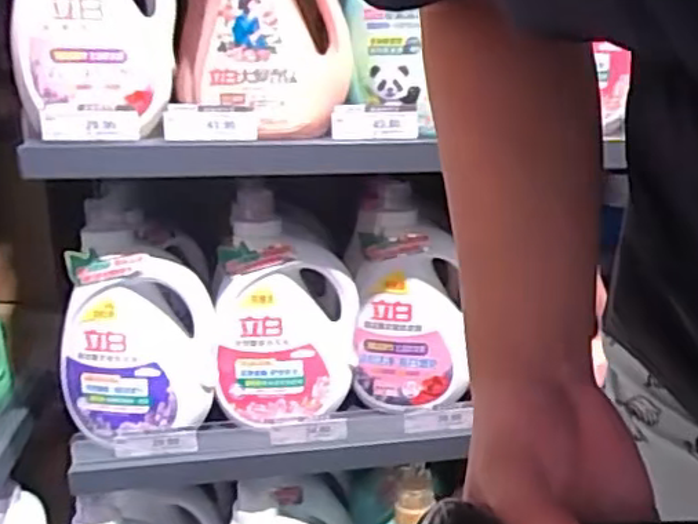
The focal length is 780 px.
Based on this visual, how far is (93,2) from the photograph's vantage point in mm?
907

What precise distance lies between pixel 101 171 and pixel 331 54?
12.29 inches

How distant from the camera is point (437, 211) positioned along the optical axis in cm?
108.3

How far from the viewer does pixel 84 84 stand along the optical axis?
91.4cm

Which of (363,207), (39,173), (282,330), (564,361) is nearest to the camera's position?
(564,361)

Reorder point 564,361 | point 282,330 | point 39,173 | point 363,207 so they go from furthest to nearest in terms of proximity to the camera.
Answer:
point 363,207, point 282,330, point 39,173, point 564,361

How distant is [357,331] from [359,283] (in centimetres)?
6.6

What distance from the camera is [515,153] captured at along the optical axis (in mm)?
396

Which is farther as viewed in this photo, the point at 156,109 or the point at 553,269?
the point at 156,109

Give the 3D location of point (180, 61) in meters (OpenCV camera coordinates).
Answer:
(-0.209, -0.249, 1.000)

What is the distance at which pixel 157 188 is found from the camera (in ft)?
3.886

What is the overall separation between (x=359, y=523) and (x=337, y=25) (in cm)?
72.0

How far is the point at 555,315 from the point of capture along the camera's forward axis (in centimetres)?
36.3

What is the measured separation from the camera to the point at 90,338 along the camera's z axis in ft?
3.199

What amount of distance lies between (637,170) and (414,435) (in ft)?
2.352

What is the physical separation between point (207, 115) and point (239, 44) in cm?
9.0

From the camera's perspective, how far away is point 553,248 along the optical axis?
38.0cm

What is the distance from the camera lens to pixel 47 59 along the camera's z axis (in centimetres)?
90.2

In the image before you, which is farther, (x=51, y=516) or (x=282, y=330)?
(x=51, y=516)

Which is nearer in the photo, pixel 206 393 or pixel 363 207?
pixel 206 393

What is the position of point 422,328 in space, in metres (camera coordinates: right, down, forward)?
(0.100, 0.090, 1.038)

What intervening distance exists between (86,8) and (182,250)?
0.377 m

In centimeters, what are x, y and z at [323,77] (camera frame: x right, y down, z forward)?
(-2.9, -21.8, 94.0)
